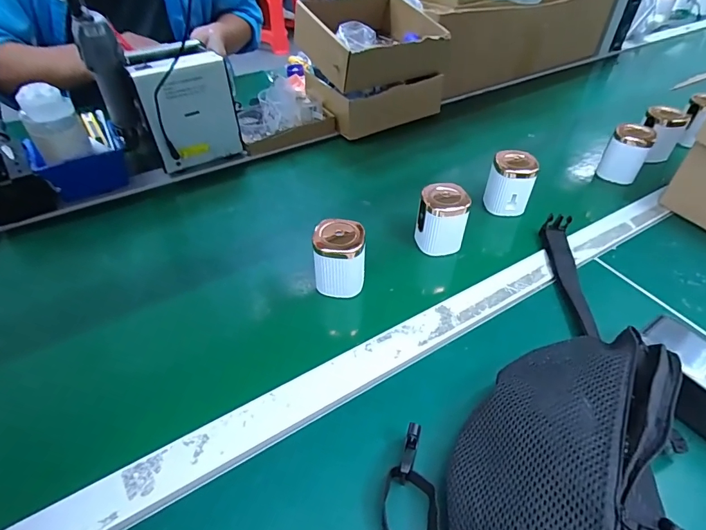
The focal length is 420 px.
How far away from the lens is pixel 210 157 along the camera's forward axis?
651 mm

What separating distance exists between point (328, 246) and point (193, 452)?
22.6cm

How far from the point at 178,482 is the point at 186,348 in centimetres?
53.7

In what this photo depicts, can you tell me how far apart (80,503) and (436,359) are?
31.5 cm

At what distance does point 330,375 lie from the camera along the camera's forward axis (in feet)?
1.316

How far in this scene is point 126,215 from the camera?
64.8 centimetres

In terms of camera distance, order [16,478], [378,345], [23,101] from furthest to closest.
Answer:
1. [16,478]
2. [23,101]
3. [378,345]

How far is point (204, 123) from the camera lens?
62.0 centimetres

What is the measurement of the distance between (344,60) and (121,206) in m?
0.414

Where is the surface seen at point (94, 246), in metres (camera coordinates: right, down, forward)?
(-0.405, -0.030, 0.655)

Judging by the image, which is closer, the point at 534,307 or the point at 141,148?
the point at 534,307

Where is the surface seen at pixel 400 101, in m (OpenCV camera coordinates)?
(0.084, -0.290, 0.739)

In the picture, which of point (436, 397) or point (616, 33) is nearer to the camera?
point (436, 397)

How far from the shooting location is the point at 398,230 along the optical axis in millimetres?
594

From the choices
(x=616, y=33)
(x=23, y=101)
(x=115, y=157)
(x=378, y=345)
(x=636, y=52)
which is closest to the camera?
(x=378, y=345)

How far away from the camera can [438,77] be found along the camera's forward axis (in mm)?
755

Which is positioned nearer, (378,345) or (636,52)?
(378,345)

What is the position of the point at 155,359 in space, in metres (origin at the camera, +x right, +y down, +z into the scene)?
(-0.372, 0.178, 0.784)

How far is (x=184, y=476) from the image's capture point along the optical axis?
33.2 cm

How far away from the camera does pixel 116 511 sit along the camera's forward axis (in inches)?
12.32

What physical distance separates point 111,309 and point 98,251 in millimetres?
95

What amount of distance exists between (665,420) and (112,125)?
0.770 meters

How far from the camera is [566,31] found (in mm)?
935
